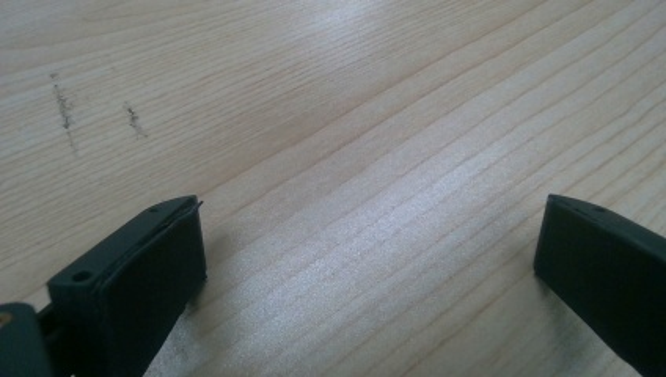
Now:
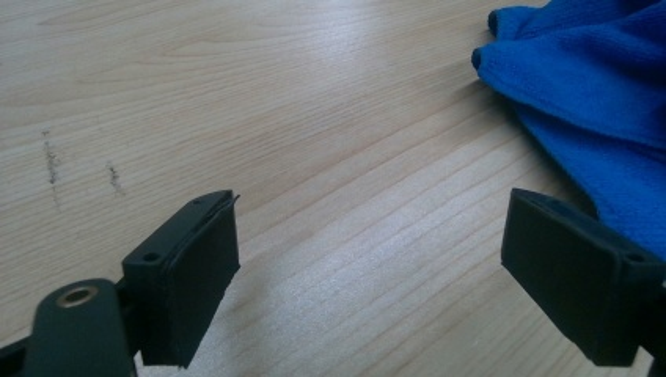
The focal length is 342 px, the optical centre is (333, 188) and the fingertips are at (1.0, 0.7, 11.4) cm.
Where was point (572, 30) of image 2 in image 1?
out of view
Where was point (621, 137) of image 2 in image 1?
out of view
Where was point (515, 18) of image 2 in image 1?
out of view
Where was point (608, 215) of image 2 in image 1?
out of view
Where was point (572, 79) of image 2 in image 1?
out of view
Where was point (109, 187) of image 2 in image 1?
[128, 129]
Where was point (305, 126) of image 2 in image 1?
[340, 54]
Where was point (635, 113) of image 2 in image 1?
out of view
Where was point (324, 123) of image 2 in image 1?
[362, 49]
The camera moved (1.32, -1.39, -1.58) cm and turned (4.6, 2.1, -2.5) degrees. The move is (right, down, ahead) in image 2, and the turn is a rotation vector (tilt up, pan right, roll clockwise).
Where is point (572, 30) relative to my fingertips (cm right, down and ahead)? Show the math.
In image 1: out of view, so can't triangulate
Estimated depth ~ 15.8 cm
Right of the camera ~ 11.2 cm
Down from the camera ~ -7.4 cm
From the fingertips = (right, down, depth) - fingertips = (11.2, -7.4, 15.8) - (1.0, 0.7, 11.4) = (10.2, -8.1, 4.4) cm
Between the fingers? no
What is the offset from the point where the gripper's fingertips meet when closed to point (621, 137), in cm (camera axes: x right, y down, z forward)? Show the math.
In image 1: out of view, so can't triangulate
Estimated depth ~ 14.4 cm
Right of the camera = (x - centre x) * depth / focal length = (621 - 333) * 14.4 / 342 = 12.1 cm
Down from the camera = (y - centre y) * depth / focal length = (137 - 188) * 14.4 / 342 = -2.1 cm
From the fingertips = (right, down, depth) - fingertips = (12.1, -2.1, 14.4) - (1.0, 0.7, 11.4) = (11.1, -2.8, 3.0) cm
Between the fingers? no
